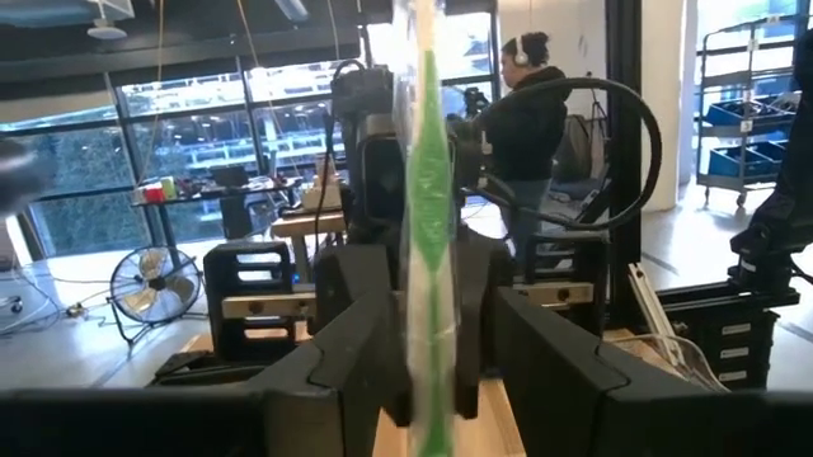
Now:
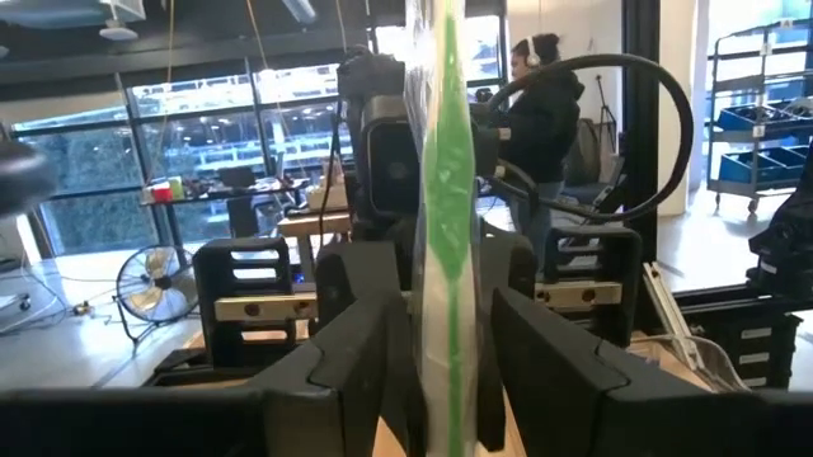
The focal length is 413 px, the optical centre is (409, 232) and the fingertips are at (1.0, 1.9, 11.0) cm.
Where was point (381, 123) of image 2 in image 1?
[373, 140]
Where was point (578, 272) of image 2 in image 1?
[554, 274]
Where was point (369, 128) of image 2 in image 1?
[362, 145]
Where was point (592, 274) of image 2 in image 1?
[567, 276]
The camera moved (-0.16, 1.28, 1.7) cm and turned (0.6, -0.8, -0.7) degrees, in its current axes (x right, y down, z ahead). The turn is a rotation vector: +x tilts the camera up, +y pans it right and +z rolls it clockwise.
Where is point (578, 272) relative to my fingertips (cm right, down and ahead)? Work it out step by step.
Match in image 1: (554, 274)
Lens distortion: small
Corrected for the turn = (554, 274) rotated by (-0.6, 0.8, 0.7) degrees = (560, 280)
Disparity in x = 560 - 578 = -18 px
Pixels from centre = 560 - 409 = 151 px
Depth = (focal length · move right - pixels from centre · move ahead) / disparity = (413 · (-0.16) - 151 · 1.7) / (-18) = (-66.08 - 256.7) / (-18) = -322.78 / (-18) = 17.9 cm
Right of the camera = (x - centre x) · depth / focal length = (578 - 409) · 17.9 / 413 = 7.3 cm
Down from the camera = (y - centre y) · depth / focal length = (272 - 232) · 17.9 / 413 = 1.7 cm
Offset = (right, down, depth) - fingertips = (7.3, 1.7, 17.9) - (1.0, 1.9, 11.0) = (6.3, -0.2, 6.9) cm
Between the fingers? no
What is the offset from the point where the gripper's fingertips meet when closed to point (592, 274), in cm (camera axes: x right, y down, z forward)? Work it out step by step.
Match in image 1: (567, 276)
Lens distortion: small
Corrected for the turn = (567, 276) rotated by (-0.6, 0.8, 0.7) degrees = (573, 283)
Disparity in x = 573 - 592 = -19 px
Pixels from centre = 573 - 409 = 164 px
Depth = (focal length · move right - pixels from centre · move ahead) / disparity = (413 · (-0.16) - 164 · 1.7) / (-19) = (-66.08 - 278.8) / (-19) = -344.88 / (-19) = 18.2 cm
Right of the camera = (x - centre x) · depth / focal length = (592 - 409) · 18.2 / 413 = 8.1 cm
Down from the camera = (y - centre y) · depth / focal length = (274 - 232) · 18.2 / 413 = 1.9 cm
Offset = (right, down, depth) - fingertips = (8.1, 1.9, 18.2) - (1.0, 1.9, 11.0) = (7.1, 0.0, 7.2) cm
Between the fingers? no
